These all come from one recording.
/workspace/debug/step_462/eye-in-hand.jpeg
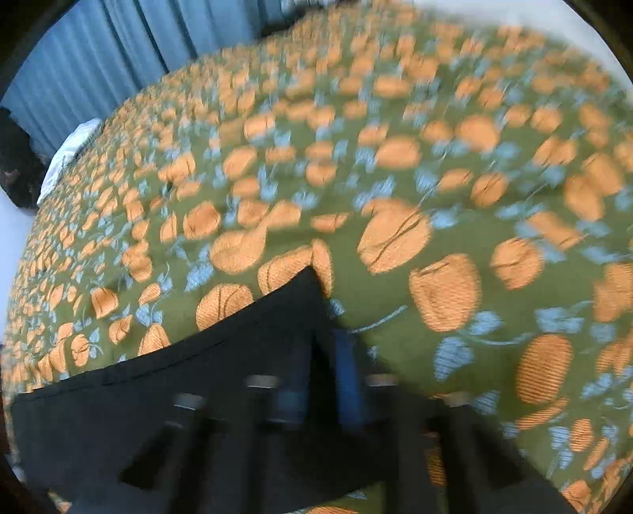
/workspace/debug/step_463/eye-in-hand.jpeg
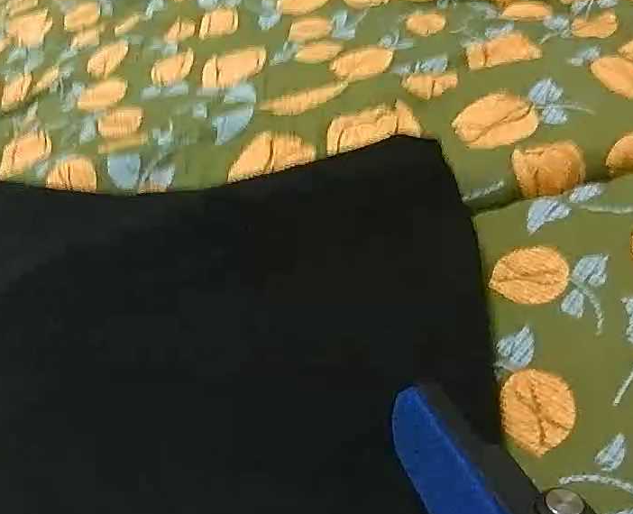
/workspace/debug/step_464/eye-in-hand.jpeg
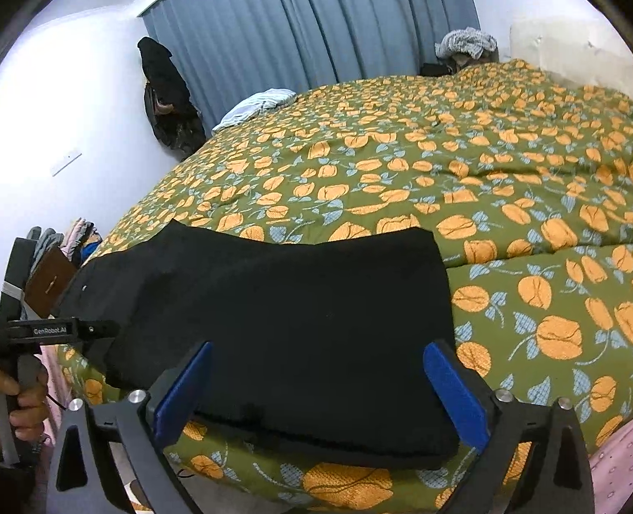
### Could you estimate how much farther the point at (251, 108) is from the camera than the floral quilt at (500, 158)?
867mm.

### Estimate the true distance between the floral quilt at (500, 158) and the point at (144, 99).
2488mm.

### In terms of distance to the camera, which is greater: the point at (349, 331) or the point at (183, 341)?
The point at (183, 341).

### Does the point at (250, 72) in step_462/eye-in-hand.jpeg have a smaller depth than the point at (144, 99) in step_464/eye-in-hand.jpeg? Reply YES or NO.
YES.

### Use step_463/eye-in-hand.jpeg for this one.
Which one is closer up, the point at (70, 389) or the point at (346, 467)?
The point at (346, 467).

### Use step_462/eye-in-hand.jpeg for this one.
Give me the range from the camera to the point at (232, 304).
156mm.

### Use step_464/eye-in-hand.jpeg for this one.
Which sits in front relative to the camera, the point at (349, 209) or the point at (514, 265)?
The point at (514, 265).

